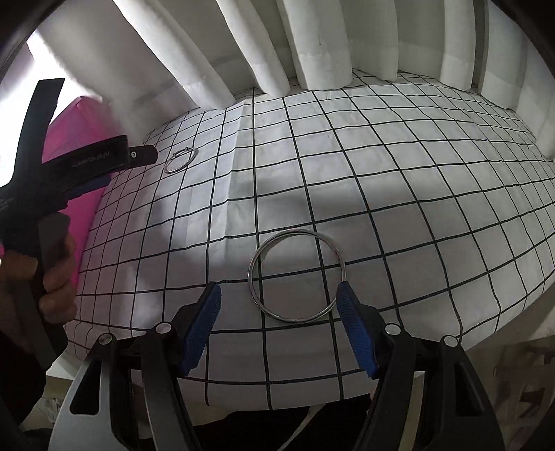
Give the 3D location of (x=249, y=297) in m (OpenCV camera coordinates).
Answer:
(-0.022, 0.046, 0.154)

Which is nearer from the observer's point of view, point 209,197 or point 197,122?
point 209,197

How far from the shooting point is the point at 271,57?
0.223m

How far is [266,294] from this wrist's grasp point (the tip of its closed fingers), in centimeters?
2.7

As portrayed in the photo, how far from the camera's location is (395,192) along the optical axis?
0.166 m

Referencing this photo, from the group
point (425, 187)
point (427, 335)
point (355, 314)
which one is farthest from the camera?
point (425, 187)

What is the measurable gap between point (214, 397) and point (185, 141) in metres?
0.331

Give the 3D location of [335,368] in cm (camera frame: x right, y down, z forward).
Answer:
(3.7, 8.6, 11.6)

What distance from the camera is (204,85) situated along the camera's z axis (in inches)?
10.16

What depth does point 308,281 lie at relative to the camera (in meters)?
0.151

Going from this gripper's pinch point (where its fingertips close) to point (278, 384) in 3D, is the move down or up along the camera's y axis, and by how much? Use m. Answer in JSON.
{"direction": "down", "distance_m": 0.063}

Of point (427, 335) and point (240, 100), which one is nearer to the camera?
point (427, 335)

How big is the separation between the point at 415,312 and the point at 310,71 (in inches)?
12.82

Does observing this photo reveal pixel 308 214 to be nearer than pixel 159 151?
Yes

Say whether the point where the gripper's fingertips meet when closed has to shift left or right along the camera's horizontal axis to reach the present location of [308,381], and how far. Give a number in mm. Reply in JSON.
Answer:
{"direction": "right", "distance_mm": 18}

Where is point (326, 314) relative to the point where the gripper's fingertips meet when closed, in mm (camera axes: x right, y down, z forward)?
(31, 16, 7)

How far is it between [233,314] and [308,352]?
2.42 inches

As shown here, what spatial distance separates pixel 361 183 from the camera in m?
0.179

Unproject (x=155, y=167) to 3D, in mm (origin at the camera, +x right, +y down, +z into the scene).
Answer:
(-189, -106, 278)

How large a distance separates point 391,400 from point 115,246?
30.8cm

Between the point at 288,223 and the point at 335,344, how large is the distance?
0.331ft

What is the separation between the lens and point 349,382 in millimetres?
109

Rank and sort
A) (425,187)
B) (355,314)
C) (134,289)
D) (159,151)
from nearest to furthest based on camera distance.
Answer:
(355,314)
(425,187)
(134,289)
(159,151)

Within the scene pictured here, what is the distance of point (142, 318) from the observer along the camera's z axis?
0.541ft

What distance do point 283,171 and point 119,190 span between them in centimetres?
28.8

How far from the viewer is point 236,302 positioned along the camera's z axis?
0.154 m

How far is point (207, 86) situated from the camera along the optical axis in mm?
261
